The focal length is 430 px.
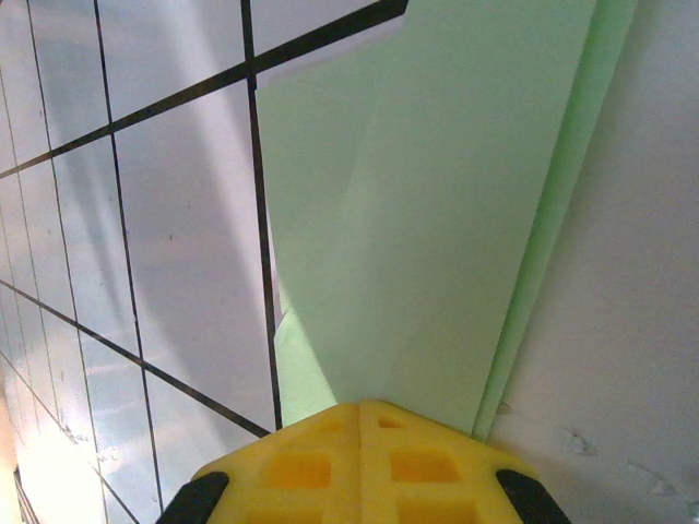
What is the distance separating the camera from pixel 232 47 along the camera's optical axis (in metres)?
0.11

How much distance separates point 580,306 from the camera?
61mm

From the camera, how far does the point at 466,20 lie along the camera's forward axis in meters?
0.07

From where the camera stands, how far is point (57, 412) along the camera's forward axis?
0.34 meters

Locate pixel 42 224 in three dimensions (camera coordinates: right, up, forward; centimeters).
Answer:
(-20.4, 2.8, 28.3)

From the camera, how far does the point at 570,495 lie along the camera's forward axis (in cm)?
6.6

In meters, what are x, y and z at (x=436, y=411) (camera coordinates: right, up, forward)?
(0.016, -0.027, 0.081)

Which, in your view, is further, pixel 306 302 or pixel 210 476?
pixel 306 302

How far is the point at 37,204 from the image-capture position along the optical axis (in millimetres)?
282

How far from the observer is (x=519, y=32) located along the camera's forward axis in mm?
61

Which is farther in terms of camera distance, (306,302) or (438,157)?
(306,302)

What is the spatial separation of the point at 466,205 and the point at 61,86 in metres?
0.23

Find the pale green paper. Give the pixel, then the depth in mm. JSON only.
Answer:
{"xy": [437, 186], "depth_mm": 74}

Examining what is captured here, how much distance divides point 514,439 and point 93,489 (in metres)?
0.33

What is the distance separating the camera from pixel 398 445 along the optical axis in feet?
0.23

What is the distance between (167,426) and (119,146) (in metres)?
0.12

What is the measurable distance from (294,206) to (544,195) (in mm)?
57

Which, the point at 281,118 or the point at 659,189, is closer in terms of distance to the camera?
the point at 659,189
